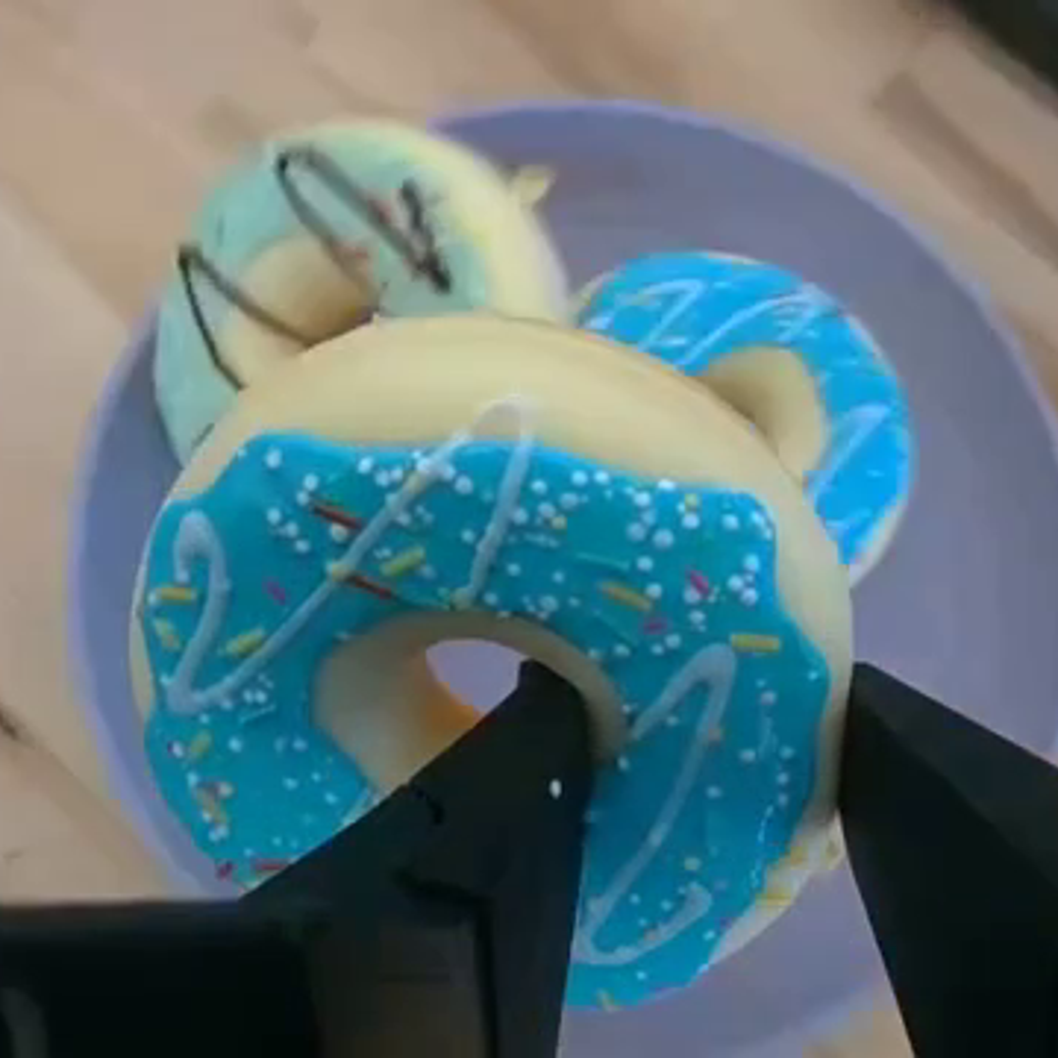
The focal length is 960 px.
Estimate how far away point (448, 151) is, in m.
0.164
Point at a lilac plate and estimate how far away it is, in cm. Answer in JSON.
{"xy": [677, 180], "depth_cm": 22.4}
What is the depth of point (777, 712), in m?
0.092
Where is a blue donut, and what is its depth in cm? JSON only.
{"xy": [695, 307], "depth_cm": 19.0}
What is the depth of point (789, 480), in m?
0.096
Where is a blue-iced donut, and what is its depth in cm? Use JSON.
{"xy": [474, 480], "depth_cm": 8.6}
